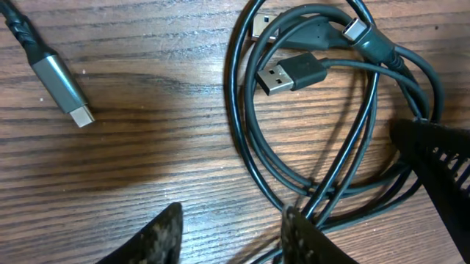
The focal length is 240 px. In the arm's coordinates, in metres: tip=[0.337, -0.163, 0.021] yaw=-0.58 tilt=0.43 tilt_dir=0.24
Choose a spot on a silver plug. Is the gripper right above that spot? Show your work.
Silver plug: pixel (62, 84)
Going straight down, the gripper lands at: (216, 189)
Offset right in the picture ≈ -0.062 m
Offset up in the picture ≈ 0.051 m
Picture right, in the arm's axes = (cos(yaw), sin(yaw)) = (cos(-0.58), sin(-0.58)) = (0.836, -0.548)
Picture up, in the arm's axes = (-sin(yaw), cos(yaw)) = (0.548, 0.836)
Move = offset right × picture right + offset up × picture up = -0.062 × (0.836, -0.548) + 0.051 × (0.548, 0.836) = (-0.024, 0.077) m
Goal = tip + move = (0.337, -0.163) + (-0.024, 0.077) = (0.313, -0.086) m
Length of the move = √((-0.024)² + 0.077²) = 0.081 m
Lined up (within 0.02 m)? 0.081 ≥ 0.02, so no
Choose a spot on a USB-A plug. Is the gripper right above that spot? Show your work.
USB-A plug: pixel (286, 73)
Going straight down, the gripper lands at: (216, 189)
Offset right in the picture ≈ 0.027 m
Offset up in the picture ≈ 0.059 m
Picture right, in the arm's axes = (cos(yaw), sin(yaw)) = (cos(-0.58), sin(-0.58)) = (0.836, -0.548)
Picture up, in the arm's axes = (-sin(yaw), cos(yaw)) = (0.548, 0.836)
Move = offset right × picture right + offset up × picture up = 0.027 × (0.836, -0.548) + 0.059 × (0.548, 0.836) = (0.055, 0.035) m
Goal = tip + move = (0.337, -0.163) + (0.055, 0.035) = (0.392, -0.128) m
Length of the move = √(0.055² + 0.035²) = 0.065 m
Lined up (within 0.02 m)? 0.065 ≥ 0.02, so no
